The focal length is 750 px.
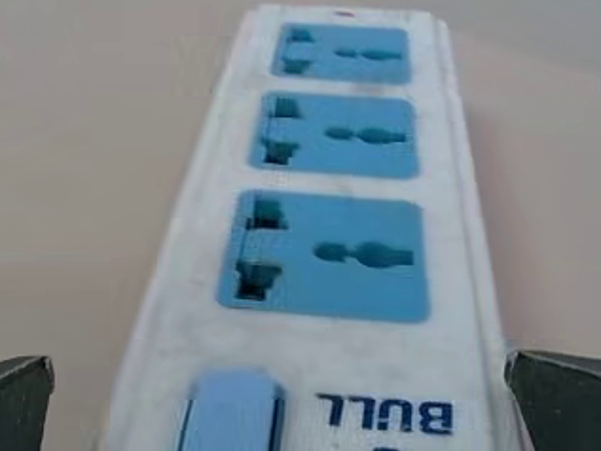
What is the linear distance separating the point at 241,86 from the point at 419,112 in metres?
0.040

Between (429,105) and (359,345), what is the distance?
0.259ft

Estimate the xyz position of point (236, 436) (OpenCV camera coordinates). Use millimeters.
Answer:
(-8, 27, 92)

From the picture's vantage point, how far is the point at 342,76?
0.180m

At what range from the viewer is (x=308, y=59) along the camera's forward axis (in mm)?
185

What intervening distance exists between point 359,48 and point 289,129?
0.148 feet

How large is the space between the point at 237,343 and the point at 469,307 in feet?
0.126

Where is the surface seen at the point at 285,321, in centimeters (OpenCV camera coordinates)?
(-0.2, 1.5, 11.4)

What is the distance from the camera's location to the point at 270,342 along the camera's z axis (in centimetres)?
11.0

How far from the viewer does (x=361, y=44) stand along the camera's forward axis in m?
0.194

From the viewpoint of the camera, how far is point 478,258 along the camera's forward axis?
13.3cm

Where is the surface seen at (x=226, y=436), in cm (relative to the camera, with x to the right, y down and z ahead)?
(-0.9, 2.7, 9.2)

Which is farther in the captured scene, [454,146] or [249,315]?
[454,146]

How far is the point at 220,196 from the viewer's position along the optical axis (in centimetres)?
14.0

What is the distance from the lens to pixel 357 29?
0.202m

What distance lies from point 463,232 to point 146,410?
0.068 meters

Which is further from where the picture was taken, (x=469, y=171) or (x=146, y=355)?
(x=469, y=171)

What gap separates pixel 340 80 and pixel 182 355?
92mm

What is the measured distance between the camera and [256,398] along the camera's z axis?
0.320 feet

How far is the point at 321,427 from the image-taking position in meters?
0.098
